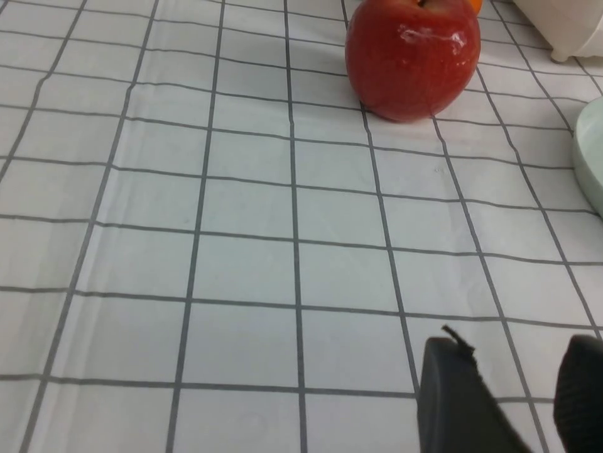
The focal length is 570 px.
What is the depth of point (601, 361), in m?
0.103
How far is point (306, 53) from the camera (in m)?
0.375
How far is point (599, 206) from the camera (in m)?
0.304
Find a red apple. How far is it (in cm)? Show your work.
Position in the image: (413, 36)
Endpoints: (345, 60), (477, 60)
Apparent size = 477 - 345 = 132 px
Physical size ~ 7.1 cm
Depth = focal length * physical size / apparent size = 570 * 7.1 / 132 = 30.7 cm
